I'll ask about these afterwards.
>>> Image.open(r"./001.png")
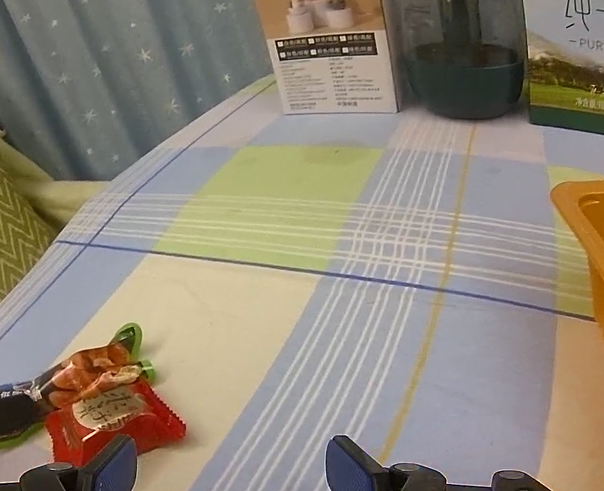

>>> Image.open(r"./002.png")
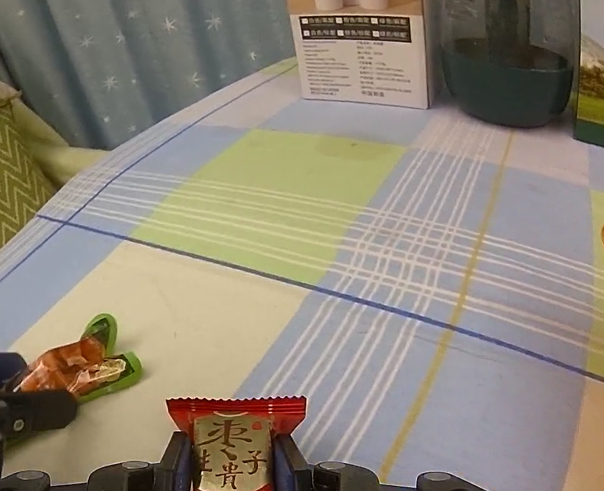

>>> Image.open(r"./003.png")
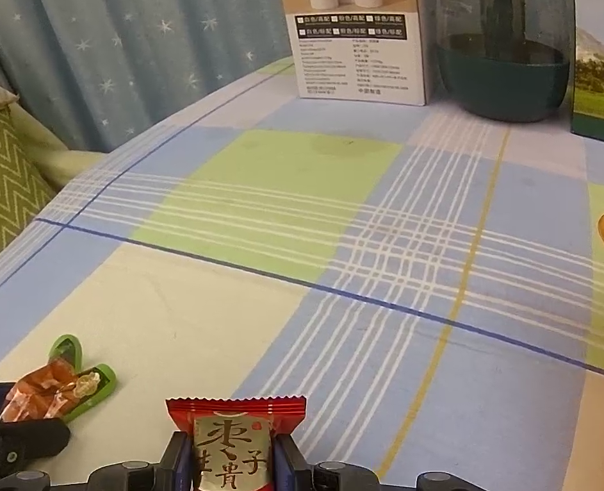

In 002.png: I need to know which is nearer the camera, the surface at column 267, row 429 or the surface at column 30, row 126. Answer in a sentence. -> That would be the surface at column 267, row 429.
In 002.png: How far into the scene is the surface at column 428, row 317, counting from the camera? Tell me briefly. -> 23.0cm from the camera.
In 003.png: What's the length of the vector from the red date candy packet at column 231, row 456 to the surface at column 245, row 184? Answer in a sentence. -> It comes to 25.9cm.
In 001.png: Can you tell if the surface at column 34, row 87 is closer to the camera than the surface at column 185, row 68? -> no
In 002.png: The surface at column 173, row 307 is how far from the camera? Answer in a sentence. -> It's roughly 25.9cm from the lens.
